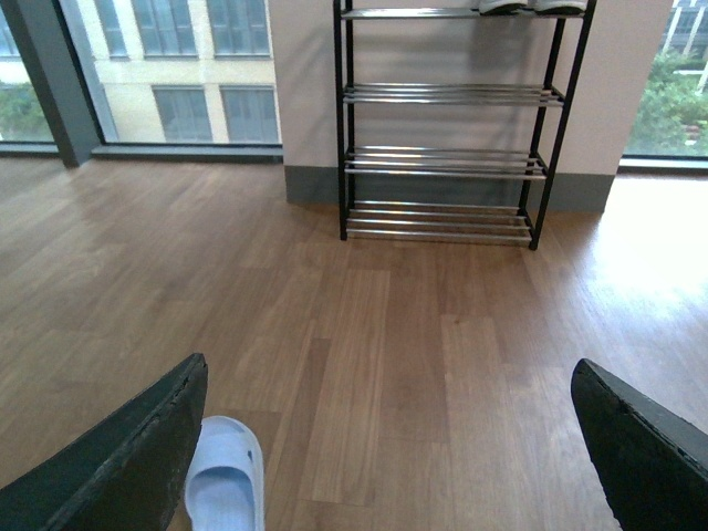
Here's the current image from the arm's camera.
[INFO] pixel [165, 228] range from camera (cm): 124
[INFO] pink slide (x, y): No pink slide visible.
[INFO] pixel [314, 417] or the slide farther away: pixel [314, 417]
